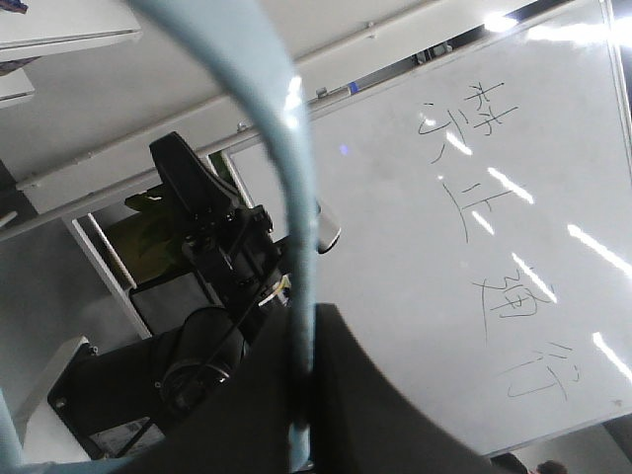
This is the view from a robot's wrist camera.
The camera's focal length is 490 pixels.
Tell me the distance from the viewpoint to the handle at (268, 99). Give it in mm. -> 76 millimetres or so.
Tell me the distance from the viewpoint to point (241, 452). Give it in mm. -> 61 millimetres or so.
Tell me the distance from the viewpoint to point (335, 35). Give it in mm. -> 1305 millimetres or so.
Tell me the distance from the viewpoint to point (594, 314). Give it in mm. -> 1234 millimetres or so.
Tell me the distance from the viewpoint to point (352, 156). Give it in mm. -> 1111 millimetres or so.
